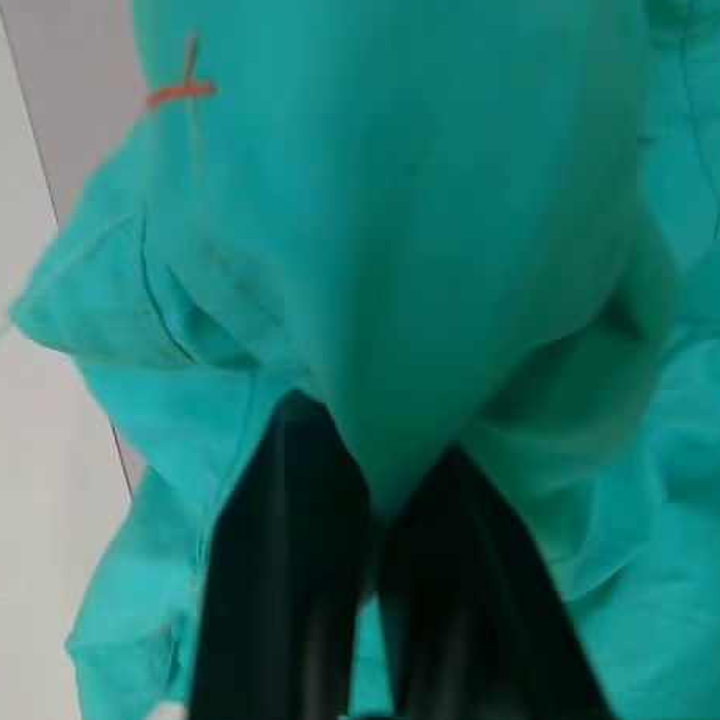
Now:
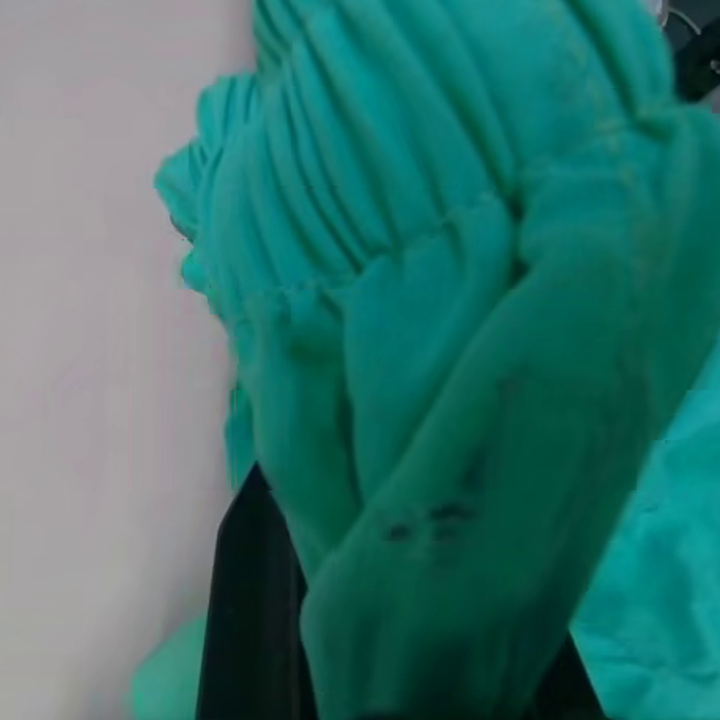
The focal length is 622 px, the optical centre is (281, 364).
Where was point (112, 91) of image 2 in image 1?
out of view
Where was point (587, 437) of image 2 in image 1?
on the gripper
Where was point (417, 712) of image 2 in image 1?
on the gripper
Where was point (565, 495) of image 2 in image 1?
on the gripper
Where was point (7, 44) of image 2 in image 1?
out of view
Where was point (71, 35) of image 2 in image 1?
out of view
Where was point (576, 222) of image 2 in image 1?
moved
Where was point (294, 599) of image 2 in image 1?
on the gripper
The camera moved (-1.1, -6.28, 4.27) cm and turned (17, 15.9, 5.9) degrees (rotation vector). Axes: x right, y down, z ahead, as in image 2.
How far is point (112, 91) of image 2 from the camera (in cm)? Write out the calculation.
Match in image 1: out of view, so can't triangulate
Estimated depth: about 30.5 cm
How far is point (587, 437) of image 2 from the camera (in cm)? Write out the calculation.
Match in image 1: it moves with the camera, so can't triangulate
Estimated depth: about 5.9 cm
